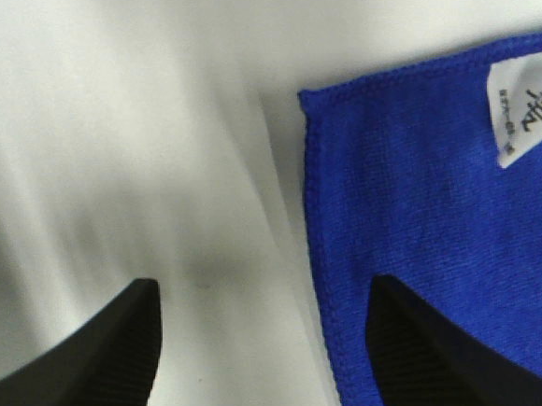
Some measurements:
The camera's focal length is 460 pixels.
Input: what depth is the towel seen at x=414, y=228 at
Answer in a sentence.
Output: That's 6 inches.
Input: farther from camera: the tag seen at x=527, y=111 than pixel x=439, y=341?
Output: Yes.
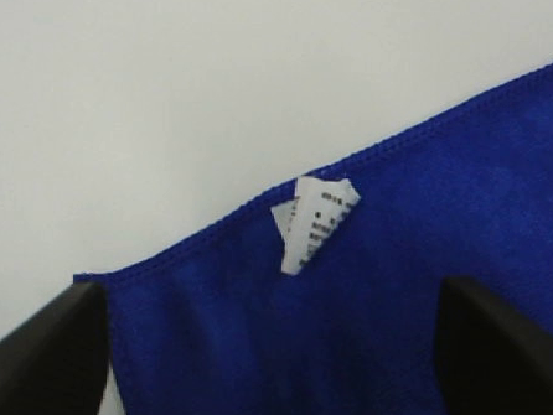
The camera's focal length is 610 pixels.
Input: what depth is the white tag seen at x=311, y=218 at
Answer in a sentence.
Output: That's 7 inches.
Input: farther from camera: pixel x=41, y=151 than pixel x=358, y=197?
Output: Yes.
